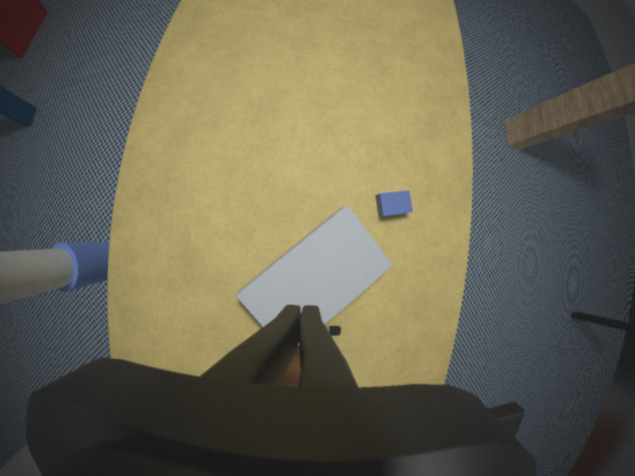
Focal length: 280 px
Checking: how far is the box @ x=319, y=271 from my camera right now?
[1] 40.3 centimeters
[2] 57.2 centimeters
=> [1]
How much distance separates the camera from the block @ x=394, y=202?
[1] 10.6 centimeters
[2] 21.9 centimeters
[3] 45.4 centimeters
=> [3]
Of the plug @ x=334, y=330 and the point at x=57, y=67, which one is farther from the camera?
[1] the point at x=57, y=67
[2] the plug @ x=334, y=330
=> [1]
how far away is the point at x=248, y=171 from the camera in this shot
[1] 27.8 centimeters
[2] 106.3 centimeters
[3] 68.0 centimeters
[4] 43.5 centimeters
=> [4]
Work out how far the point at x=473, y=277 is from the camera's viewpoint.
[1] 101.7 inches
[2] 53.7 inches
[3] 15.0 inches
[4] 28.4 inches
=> [2]
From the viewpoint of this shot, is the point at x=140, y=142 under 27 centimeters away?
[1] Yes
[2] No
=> [2]
